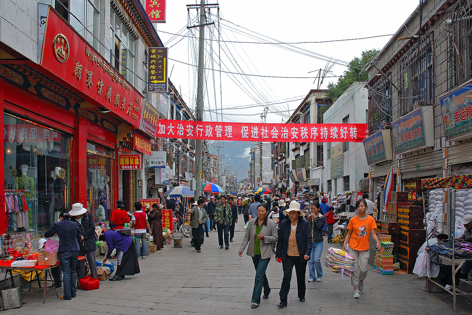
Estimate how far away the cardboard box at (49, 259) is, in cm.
688.7
